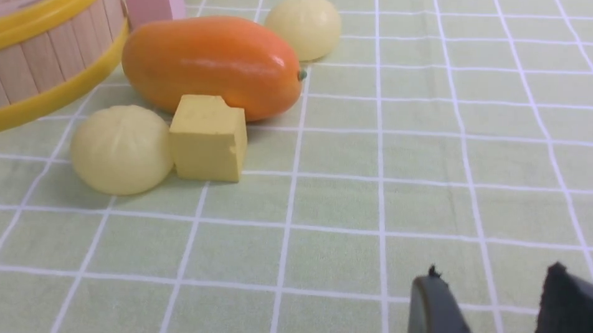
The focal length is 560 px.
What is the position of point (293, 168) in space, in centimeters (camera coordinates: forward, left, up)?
(31.2, 0.2, -0.1)

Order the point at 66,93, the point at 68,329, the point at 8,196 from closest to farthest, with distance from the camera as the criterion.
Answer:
the point at 68,329, the point at 8,196, the point at 66,93

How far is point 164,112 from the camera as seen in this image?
0.351 metres

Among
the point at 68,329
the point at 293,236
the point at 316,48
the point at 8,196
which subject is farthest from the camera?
the point at 316,48

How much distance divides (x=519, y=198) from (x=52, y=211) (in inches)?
9.49

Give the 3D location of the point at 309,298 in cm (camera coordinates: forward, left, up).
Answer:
(24.8, -0.6, -5.8)

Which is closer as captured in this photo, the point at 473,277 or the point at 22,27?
the point at 473,277

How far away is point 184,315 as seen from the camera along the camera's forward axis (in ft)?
0.797

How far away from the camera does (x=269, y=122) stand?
1.131ft

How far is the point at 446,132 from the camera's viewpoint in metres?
0.334

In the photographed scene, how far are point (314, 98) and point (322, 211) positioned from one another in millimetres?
102

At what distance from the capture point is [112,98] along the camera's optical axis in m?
0.364

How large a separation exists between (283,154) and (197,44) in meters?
0.078

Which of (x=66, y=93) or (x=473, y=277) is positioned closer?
(x=473, y=277)

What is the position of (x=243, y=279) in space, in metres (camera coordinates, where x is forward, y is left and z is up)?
(0.256, 0.024, -0.052)

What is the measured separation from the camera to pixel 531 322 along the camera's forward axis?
239mm

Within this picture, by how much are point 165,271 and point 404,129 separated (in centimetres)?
16.3

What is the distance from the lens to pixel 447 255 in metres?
0.266

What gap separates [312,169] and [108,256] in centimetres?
11.6

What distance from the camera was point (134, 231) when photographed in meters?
0.279

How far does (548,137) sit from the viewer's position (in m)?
0.330

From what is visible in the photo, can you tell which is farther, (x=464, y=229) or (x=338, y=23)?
(x=338, y=23)

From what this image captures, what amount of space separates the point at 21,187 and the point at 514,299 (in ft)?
0.840
